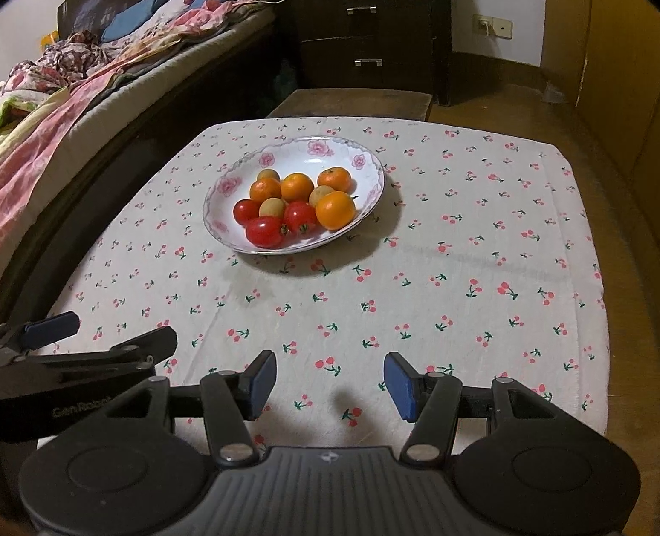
Find the depth of the surface at (482,85).
108.6 cm
From this vantage point, how far off is the surface at (221,387)?
8.2 cm
Say the depth of the surface at (490,209).
28.9 cm
Relative to the camera, is the surface at (532,311) nearer than the surface at (306,105)? Write 1 for yes and 0 for no.
1
